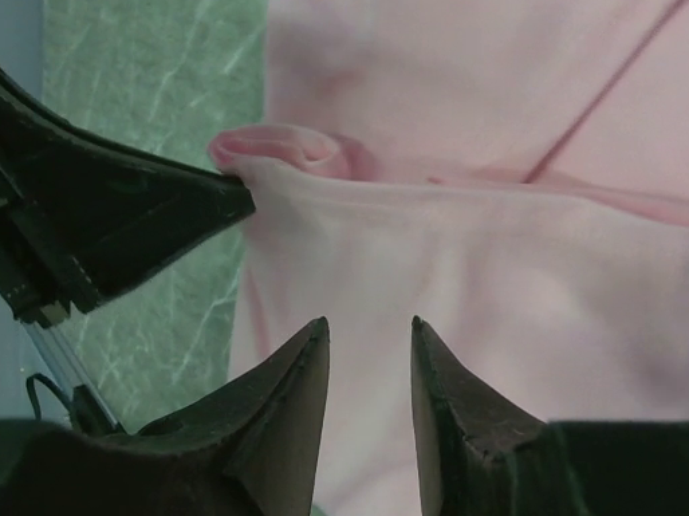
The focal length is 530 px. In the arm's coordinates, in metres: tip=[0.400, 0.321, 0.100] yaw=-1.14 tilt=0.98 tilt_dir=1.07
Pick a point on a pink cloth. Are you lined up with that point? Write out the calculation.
Pink cloth: pixel (532, 158)
Spot straight below the gripper: (511, 291)
Gap right in the image ≈ 0.008 m
Gap up in the image ≈ 0.050 m
Image right, in the arm's axes = (cos(yaw), sin(yaw)) = (cos(-1.14), sin(-1.14)) = (0.418, -0.909)
Image up, in the arm's axes = (-sin(yaw), cos(yaw)) = (0.909, 0.418)
Move = gap right * image right + gap up * image up = 0.008 * (0.418, -0.909) + 0.050 * (0.909, 0.418) = (0.049, 0.014) m
Goal = tip + move = (0.400, 0.321) + (0.049, 0.014) = (0.449, 0.335) m
Length of the move = sqrt(0.049^2 + 0.014^2) = 0.051 m
Lined up (within 0.02 m)? 0.051 >= 0.02, so no
